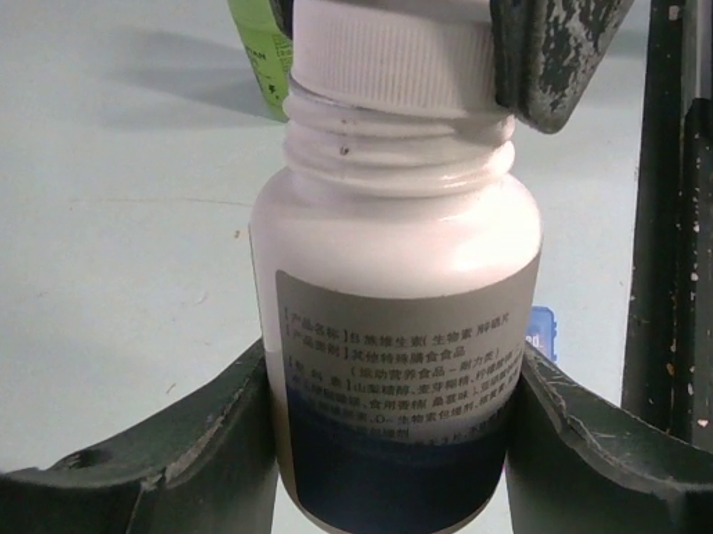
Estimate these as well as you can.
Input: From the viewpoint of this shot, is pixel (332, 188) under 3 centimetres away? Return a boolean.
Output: False
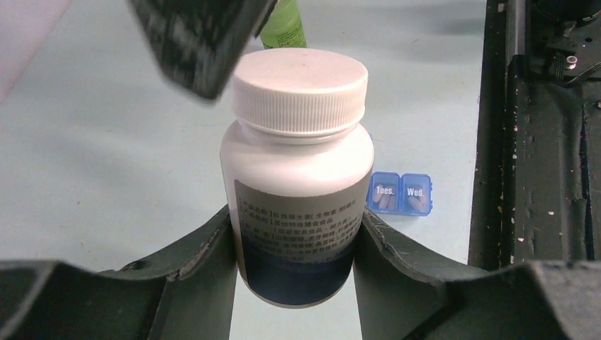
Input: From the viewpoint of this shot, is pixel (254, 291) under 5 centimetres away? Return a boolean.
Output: False
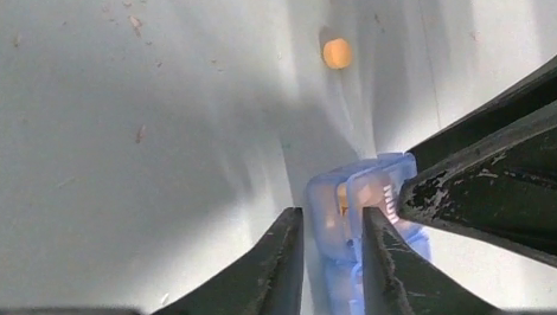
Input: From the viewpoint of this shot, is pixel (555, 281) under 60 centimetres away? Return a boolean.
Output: True
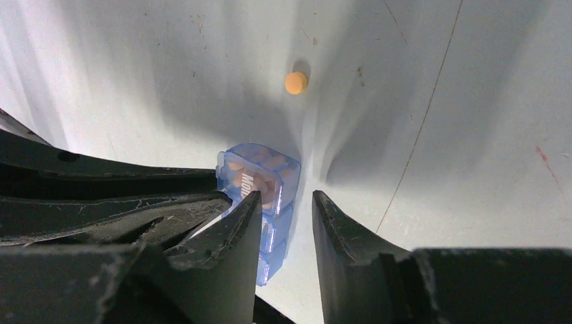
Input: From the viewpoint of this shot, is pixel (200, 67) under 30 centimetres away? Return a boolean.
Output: True
